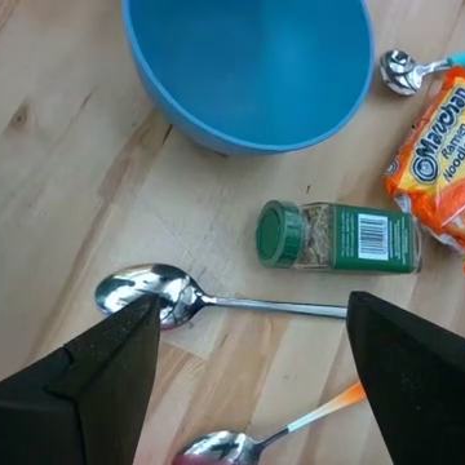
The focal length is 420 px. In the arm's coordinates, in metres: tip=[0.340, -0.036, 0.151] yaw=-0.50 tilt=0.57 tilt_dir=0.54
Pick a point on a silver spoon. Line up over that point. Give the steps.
Silver spoon: at (155, 278)
Where the gripper would land: (155, 299)
Offset right in the picture: about 0.000 m
Offset up in the picture: about 0.013 m
Picture right, in the arm's axes = (cos(yaw), sin(yaw)) = (cos(-0.50), sin(-0.50)) = (0.878, -0.479)
Picture up, in the arm's axes = (-sin(yaw), cos(yaw)) = (0.479, 0.878)
Move = offset right * picture right + offset up * picture up = 0.000 * (0.878, -0.479) + 0.013 * (0.479, 0.878) = (0.006, 0.011) m
Goal = tip + move = (0.340, -0.036) + (0.006, 0.011) = (0.346, -0.025) m
Length of the move = sqrt(0.006^2 + 0.011^2) = 0.013 m
Lined up before the move (within 0.02 m)? 0.013 < 0.02, so yes
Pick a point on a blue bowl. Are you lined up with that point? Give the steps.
Blue bowl: at (256, 65)
Where the gripper would land: (155, 299)
Offset right in the picture: about 0.067 m
Offset up in the picture: about 0.164 m
Picture right, in the arm's axes = (cos(yaw), sin(yaw)) = (cos(-0.50), sin(-0.50)) = (0.878, -0.479)
Picture up, in the arm's axes = (-sin(yaw), cos(yaw)) = (0.479, 0.878)
Move = offset right * picture right + offset up * picture up = 0.067 * (0.878, -0.479) + 0.164 * (0.479, 0.878) = (0.137, 0.112) m
Goal = tip + move = (0.340, -0.036) + (0.137, 0.112) = (0.477, 0.076) m
Length of the move = sqrt(0.137^2 + 0.112^2) = 0.177 m
Lined up (within 0.02 m)? 0.177 >= 0.02, so no
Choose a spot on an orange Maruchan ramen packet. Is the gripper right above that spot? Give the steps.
Orange Maruchan ramen packet: at (463, 172)
Where the gripper would land: (155, 299)
Offset right in the picture: about 0.219 m
Offset up in the picture: about 0.091 m
Picture right, in the arm's axes = (cos(yaw), sin(yaw)) = (cos(-0.50), sin(-0.50)) = (0.878, -0.479)
Picture up, in the arm's axes = (-sin(yaw), cos(yaw)) = (0.479, 0.878)
Move = offset right * picture right + offset up * picture up = 0.219 * (0.878, -0.479) + 0.091 * (0.479, 0.878) = (0.236, -0.025) m
Goal = tip + move = (0.340, -0.036) + (0.236, -0.025) = (0.576, -0.061) m
Length of the move = sqrt(0.236^2 + (-0.025)^2) = 0.237 m
Lined up (within 0.02 m)? 0.237 >= 0.02, so no
